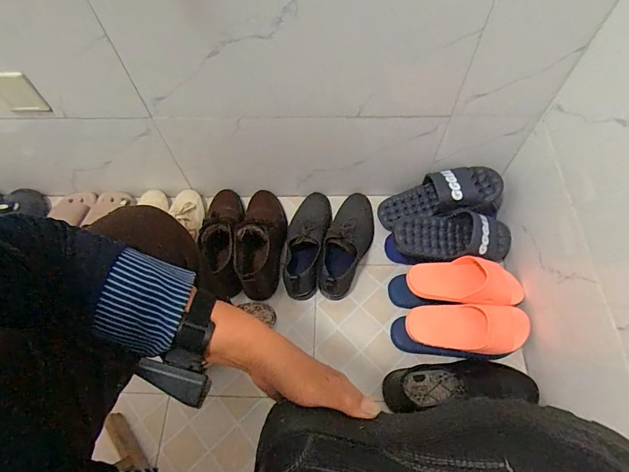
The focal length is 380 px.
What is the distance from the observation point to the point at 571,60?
61.8 cm

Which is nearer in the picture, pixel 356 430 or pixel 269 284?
pixel 356 430

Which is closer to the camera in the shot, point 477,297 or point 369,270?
point 477,297

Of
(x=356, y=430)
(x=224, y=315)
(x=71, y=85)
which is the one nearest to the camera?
(x=356, y=430)

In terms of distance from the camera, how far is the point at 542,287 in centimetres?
76.8

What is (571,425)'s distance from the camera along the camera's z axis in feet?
0.881

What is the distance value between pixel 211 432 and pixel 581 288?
2.530 feet

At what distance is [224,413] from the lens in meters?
0.759

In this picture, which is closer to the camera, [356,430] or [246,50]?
[356,430]

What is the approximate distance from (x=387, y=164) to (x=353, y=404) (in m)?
0.656

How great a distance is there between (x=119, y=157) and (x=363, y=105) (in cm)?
59.0

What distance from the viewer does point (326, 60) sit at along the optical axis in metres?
0.645

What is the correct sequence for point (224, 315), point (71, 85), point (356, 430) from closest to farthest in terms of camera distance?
point (356, 430) → point (224, 315) → point (71, 85)

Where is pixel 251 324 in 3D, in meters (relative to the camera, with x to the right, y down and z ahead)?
(-0.061, 0.087, 0.366)

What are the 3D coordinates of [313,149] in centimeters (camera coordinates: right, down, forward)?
(-0.1, -19.3, 84.4)

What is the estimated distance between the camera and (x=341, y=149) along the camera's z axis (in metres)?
0.844

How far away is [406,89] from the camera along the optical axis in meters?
0.687

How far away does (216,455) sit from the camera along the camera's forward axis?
0.726 m

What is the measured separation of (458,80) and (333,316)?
20.87 inches

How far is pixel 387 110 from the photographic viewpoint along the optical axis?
0.732m

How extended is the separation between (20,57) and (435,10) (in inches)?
28.72

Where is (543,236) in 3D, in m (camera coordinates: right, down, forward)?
(0.467, 0.001, 0.775)

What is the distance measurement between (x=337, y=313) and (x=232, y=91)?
20.13 inches
